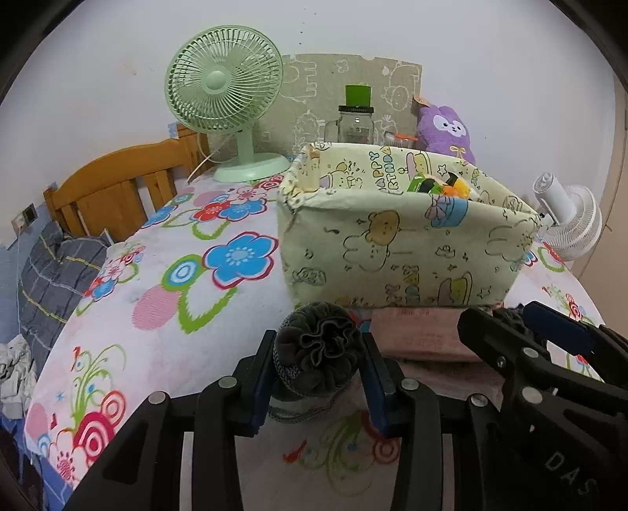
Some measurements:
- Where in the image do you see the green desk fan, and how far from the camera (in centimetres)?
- x=224, y=87, 28.3 cm
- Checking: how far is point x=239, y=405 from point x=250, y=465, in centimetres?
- Approx. 7.6 cm
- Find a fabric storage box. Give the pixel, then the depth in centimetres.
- x=393, y=252, 14.8 cm
